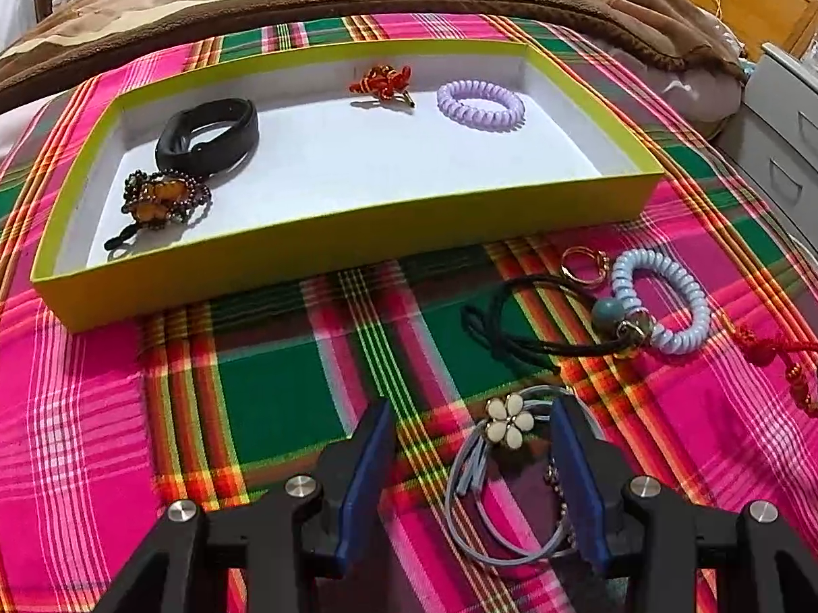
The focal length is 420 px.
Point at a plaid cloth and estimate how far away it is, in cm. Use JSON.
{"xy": [160, 384], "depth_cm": 11.2}
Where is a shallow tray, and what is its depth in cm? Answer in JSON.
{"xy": [347, 181], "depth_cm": 18.0}
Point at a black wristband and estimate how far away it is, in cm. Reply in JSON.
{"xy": [174, 153], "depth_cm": 15.0}
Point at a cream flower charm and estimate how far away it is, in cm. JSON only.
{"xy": [508, 418], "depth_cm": 11.7}
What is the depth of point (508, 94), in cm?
24.4
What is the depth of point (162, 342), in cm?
12.0
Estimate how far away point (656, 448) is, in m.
0.134
